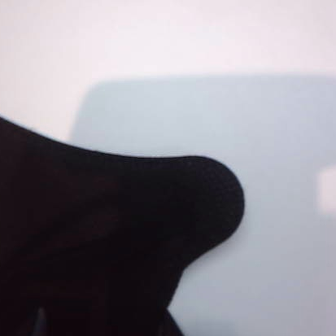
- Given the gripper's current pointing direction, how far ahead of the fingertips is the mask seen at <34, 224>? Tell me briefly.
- The mask seen at <34, 224> is 2.1cm ahead.
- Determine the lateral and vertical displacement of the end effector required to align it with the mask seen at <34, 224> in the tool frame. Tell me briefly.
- You'd go 2.1cm left and 1.4cm up.
